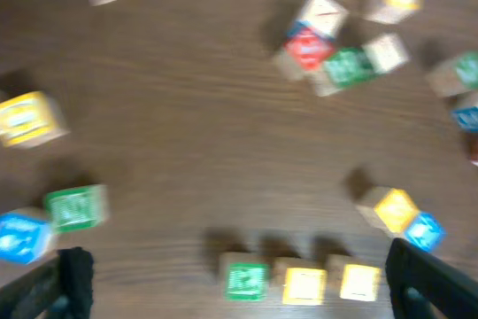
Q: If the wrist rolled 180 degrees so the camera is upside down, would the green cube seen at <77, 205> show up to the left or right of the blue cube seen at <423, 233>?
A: right
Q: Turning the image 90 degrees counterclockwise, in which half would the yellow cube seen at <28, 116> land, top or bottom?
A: bottom
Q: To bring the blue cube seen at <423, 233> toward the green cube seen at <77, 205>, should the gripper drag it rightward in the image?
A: no
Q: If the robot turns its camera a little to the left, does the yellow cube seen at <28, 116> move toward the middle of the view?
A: yes
